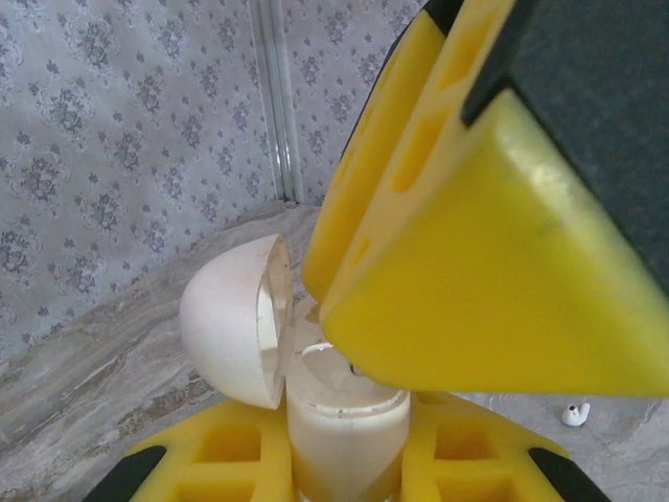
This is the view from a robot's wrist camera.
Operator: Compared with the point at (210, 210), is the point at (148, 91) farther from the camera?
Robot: no
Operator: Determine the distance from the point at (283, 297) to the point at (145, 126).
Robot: 0.580 meters
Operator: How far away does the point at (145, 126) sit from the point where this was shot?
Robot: 0.561 meters
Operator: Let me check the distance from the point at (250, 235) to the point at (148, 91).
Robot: 0.252 meters
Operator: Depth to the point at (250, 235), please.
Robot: 0.668 meters
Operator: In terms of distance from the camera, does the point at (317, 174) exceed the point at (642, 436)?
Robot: yes
